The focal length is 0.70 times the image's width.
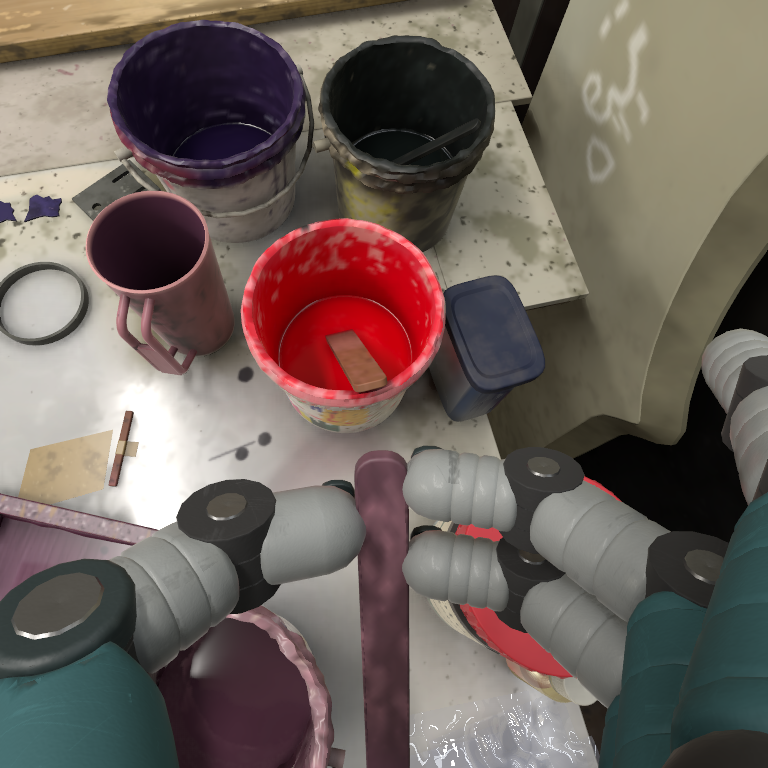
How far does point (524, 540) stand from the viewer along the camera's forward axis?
11.1 centimetres

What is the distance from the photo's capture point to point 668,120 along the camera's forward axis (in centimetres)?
46.2

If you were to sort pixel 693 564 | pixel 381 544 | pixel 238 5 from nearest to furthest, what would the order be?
pixel 693 564
pixel 381 544
pixel 238 5

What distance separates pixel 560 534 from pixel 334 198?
48.1cm

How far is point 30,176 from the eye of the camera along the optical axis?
514mm

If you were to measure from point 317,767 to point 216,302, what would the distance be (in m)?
0.30

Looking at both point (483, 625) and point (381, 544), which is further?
point (483, 625)

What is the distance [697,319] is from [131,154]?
0.50 metres

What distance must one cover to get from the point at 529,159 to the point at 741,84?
0.20m

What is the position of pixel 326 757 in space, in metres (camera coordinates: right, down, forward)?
(-0.028, 0.184, 0.267)

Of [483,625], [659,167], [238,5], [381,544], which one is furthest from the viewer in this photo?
[238,5]

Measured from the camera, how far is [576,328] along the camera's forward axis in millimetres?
688

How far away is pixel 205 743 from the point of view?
356 mm

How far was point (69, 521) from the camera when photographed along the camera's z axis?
1.299ft

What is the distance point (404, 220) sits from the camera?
450mm

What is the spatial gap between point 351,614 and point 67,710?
35.8 centimetres

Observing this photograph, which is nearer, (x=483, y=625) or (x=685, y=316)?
(x=483, y=625)

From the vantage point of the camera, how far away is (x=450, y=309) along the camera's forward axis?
0.37 meters

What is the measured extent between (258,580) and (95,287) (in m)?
0.45

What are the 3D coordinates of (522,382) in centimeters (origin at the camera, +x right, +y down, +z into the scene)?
(9.1, -0.1, 35.8)

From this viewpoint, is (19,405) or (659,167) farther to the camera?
(659,167)

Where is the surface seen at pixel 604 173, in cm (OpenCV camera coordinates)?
(22.9, -21.9, 56.4)

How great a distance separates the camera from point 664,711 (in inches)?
2.60
